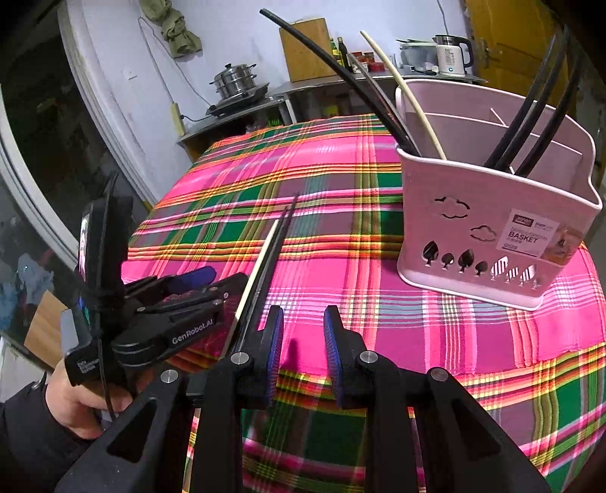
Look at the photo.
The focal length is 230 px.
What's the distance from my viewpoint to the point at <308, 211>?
~0.272m.
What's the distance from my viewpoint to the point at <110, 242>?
~0.096m.
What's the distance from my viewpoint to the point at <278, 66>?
~1.191m.
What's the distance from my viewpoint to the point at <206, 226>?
~0.316m.
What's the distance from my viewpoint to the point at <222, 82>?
~1.047m.
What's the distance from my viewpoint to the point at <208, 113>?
~1.109m.
